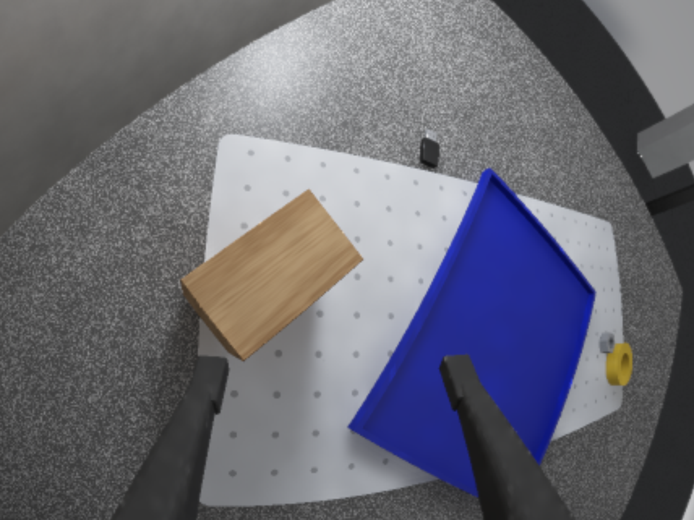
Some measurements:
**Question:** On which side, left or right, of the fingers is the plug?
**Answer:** Right

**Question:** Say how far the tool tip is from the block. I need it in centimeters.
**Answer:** 8.2 cm

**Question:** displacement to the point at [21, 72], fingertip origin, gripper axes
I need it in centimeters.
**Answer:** Left by 26.9 cm / up by 10.7 cm / forward by 20.0 cm

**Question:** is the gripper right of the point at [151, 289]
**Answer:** Yes

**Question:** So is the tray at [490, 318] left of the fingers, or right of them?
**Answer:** Right

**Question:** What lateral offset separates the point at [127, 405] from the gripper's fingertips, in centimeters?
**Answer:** Left by 13.1 cm

